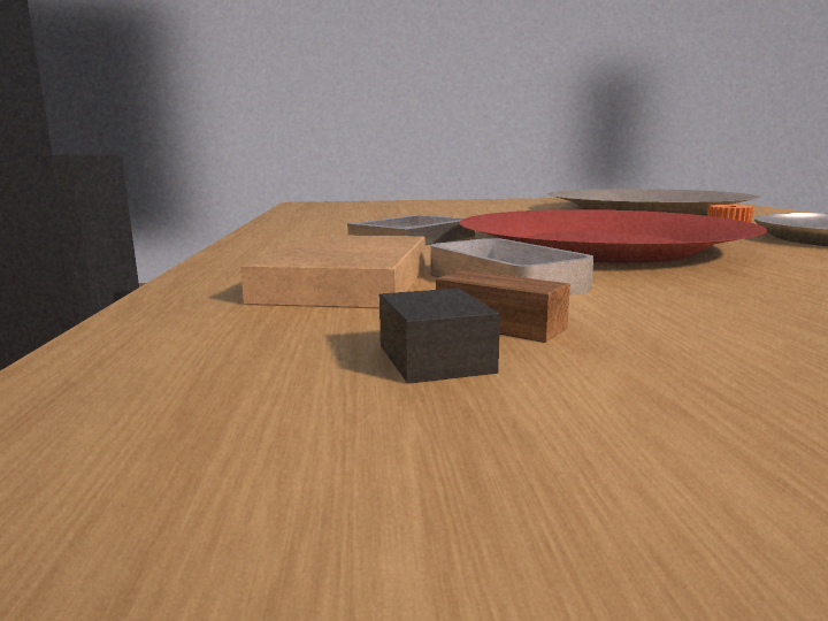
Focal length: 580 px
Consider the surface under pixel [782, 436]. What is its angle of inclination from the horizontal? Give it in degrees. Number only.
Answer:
0
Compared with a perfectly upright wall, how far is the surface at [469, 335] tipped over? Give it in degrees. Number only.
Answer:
0
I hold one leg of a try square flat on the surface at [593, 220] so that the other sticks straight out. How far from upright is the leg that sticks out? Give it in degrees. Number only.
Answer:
18
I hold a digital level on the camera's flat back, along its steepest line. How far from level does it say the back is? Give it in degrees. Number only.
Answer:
75
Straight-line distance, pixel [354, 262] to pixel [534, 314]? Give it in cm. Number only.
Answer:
9
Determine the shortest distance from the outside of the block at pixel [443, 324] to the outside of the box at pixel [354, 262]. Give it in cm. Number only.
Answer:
5
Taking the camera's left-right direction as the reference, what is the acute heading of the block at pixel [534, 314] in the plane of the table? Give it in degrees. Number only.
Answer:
36
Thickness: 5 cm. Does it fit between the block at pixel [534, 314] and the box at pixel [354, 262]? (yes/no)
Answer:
no
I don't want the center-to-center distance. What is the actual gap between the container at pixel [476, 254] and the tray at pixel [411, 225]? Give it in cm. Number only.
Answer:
8
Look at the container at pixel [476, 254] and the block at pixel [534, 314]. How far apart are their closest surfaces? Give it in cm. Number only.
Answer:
3
